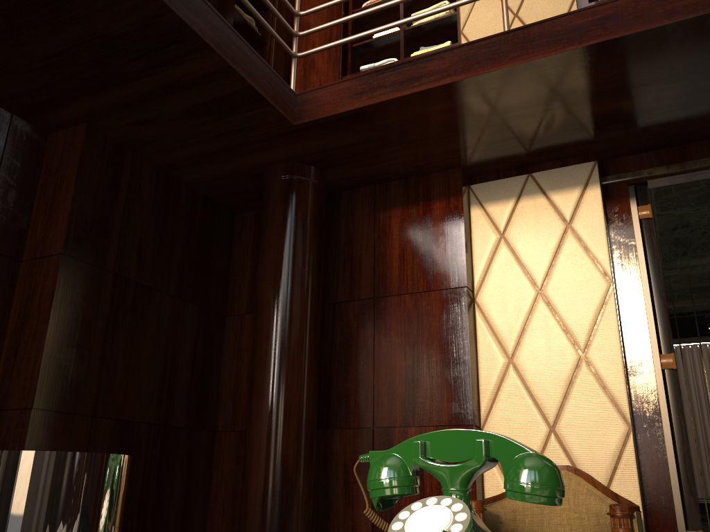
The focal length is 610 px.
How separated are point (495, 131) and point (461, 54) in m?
0.43

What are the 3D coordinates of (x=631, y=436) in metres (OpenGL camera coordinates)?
(1.07, -0.66, -2.38)

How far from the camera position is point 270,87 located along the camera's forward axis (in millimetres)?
2525

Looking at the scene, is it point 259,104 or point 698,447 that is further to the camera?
point 698,447

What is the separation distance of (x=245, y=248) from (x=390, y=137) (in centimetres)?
114

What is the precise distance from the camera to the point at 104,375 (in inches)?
101

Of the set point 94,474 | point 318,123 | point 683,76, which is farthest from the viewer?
point 318,123

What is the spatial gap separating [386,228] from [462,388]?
885 millimetres

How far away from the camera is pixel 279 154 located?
2.90 meters

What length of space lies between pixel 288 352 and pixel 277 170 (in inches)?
35.2

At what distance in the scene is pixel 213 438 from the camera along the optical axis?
3.12 metres

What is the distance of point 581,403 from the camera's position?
249 centimetres

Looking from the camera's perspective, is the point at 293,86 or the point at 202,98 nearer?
the point at 202,98

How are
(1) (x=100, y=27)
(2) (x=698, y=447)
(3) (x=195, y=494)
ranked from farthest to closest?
(2) (x=698, y=447) > (3) (x=195, y=494) > (1) (x=100, y=27)

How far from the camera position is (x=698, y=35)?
6.87 feet

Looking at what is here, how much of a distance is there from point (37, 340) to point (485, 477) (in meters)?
1.87

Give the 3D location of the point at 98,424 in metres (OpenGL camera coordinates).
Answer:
(-1.04, -0.65, -2.50)

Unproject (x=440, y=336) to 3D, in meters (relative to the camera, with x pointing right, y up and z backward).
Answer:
(0.38, -0.31, -2.75)

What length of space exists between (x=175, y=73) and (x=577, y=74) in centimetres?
152

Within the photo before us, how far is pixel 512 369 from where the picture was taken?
266 cm

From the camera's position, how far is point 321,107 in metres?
2.63

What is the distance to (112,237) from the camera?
2.70m

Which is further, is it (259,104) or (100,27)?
(259,104)
